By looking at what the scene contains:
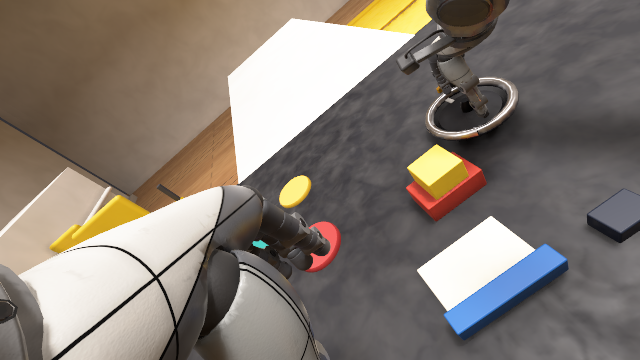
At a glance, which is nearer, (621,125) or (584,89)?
(621,125)

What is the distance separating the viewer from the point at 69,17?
12.734 ft

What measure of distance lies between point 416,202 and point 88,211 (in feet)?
8.95

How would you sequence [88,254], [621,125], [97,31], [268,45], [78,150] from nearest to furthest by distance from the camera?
[88,254] → [621,125] → [268,45] → [97,31] → [78,150]

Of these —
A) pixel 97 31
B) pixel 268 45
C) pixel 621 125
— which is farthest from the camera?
pixel 97 31

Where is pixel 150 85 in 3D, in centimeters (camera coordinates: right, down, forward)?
(-274.8, -153.2, 456.2)

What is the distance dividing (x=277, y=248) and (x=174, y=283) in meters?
0.15

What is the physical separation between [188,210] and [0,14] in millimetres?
5888

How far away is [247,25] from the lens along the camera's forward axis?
453.6 cm

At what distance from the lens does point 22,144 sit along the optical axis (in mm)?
3852

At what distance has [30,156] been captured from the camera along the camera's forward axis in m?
3.83

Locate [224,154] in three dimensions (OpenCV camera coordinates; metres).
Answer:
(-1.227, -0.328, 3.616)

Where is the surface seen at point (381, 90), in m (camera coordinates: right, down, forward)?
(0.161, -0.235, 0.739)

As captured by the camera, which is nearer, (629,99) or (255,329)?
(255,329)

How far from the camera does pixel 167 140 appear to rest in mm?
5062

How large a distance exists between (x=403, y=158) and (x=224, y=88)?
16.352ft

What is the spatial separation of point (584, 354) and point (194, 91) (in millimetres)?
5387

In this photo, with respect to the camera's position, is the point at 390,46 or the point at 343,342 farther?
the point at 390,46

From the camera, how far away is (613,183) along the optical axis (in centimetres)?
31.6

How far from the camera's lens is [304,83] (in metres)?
1.12

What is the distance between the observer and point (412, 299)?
365 mm

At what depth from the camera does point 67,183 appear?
2.28m

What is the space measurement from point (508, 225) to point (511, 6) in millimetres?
563
